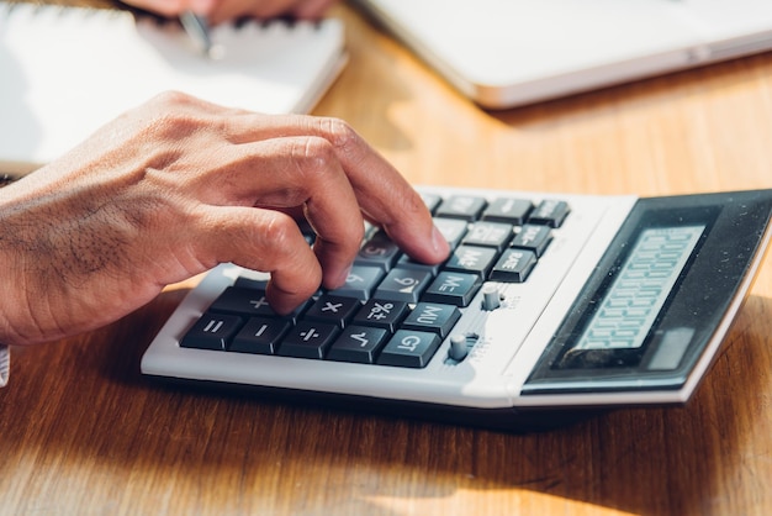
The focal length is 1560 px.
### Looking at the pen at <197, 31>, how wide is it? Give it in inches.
About 0.4 inches.

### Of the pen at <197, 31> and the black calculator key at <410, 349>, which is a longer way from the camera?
Probably the pen.

